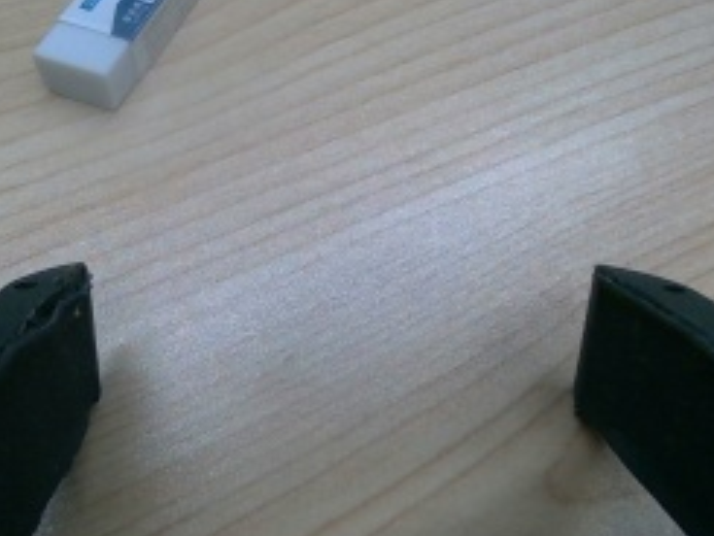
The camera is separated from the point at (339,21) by 14.4 cm.
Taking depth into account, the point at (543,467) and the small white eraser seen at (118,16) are 11.4 cm apart.
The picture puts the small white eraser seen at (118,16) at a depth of 12.2 cm.
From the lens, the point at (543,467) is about 10.2 cm away.
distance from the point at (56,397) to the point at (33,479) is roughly 1.0 cm
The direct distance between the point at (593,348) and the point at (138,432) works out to 6.8 cm.
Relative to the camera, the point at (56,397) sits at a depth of 7.3 cm.
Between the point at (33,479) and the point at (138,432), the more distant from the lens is the point at (138,432).
